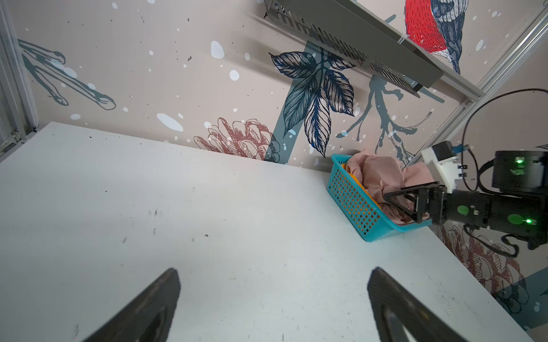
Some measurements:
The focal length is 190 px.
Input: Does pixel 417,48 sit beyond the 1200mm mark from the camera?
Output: No
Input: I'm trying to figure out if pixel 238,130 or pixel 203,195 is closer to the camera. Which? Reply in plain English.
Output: Between pixel 238,130 and pixel 203,195, the lens is nearest to pixel 203,195.
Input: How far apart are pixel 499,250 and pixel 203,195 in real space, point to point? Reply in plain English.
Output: The straight-line distance between pixel 499,250 and pixel 203,195 is 835mm.
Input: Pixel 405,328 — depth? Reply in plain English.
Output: In this image, the depth of pixel 405,328 is roughly 70mm.
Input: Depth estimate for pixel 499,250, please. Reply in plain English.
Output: Judging by eye, pixel 499,250 is 556mm from the camera.
